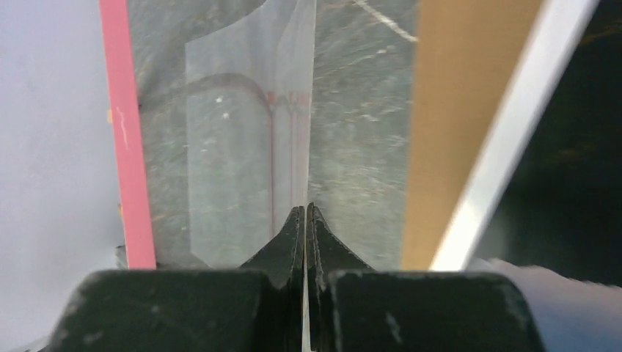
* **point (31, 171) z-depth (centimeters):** 70
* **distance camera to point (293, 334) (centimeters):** 6
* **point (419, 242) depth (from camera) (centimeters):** 20
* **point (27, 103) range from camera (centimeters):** 68
